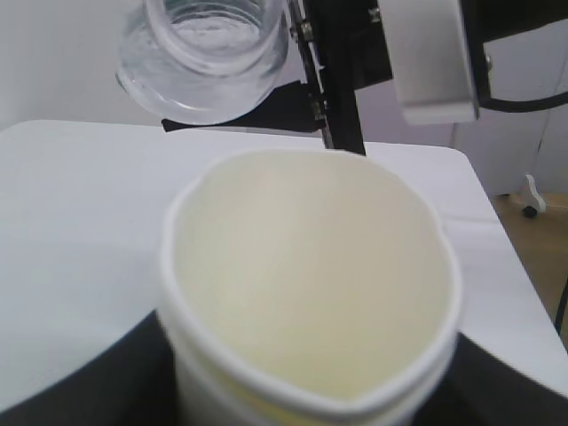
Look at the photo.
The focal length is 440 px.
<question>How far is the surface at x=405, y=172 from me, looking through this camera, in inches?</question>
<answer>Around 18.8 inches.</answer>
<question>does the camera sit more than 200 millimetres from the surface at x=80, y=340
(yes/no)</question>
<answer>Yes.</answer>
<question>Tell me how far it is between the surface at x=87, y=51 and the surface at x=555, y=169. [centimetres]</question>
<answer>Around 168.5 centimetres.</answer>
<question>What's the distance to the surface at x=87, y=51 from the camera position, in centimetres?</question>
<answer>Around 64.3 centimetres.</answer>
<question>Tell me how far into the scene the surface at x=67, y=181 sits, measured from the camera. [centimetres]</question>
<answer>Around 44.6 centimetres.</answer>
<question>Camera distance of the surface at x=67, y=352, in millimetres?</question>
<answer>Around 254 millimetres.</answer>
